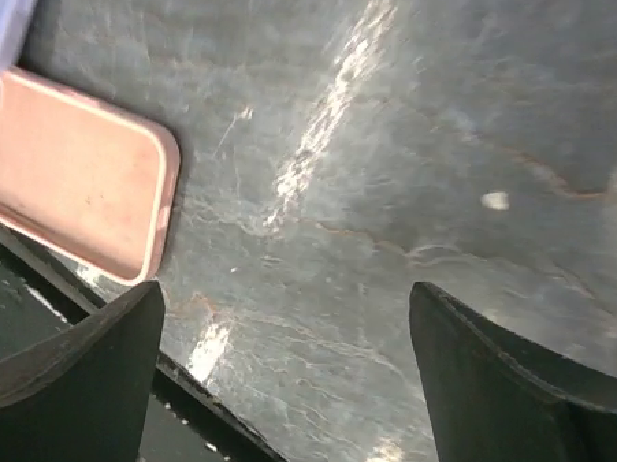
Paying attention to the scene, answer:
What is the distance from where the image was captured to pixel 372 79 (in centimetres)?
18.7

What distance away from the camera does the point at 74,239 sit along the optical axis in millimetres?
263

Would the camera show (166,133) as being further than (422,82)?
Yes

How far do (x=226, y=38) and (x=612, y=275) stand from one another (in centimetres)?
15.9

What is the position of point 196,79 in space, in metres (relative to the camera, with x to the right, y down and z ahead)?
(-0.045, -0.061, 0.214)

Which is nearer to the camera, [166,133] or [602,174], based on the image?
[602,174]

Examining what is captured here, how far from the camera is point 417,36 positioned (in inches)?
6.97

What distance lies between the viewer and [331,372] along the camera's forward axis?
8.77 inches

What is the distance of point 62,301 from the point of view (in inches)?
11.08

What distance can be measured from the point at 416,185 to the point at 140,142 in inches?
4.71

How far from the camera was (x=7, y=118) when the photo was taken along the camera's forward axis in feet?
0.854

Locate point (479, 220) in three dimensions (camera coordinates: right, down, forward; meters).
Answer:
(0.058, -0.004, 0.184)

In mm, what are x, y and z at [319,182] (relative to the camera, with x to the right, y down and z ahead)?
(4, -19, 204)

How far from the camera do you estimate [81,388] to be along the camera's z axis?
0.088 meters

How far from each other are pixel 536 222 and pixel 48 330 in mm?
249

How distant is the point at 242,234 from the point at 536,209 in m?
0.113

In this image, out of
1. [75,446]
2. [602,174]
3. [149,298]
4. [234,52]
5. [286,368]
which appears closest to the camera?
[75,446]

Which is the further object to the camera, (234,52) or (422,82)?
(234,52)

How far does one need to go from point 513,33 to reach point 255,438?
19.9 cm

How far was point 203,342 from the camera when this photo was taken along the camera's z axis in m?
0.246

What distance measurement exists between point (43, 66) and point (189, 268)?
0.389 feet

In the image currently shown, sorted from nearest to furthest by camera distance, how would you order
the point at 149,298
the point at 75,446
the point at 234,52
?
1. the point at 75,446
2. the point at 149,298
3. the point at 234,52

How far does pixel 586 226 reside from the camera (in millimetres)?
172
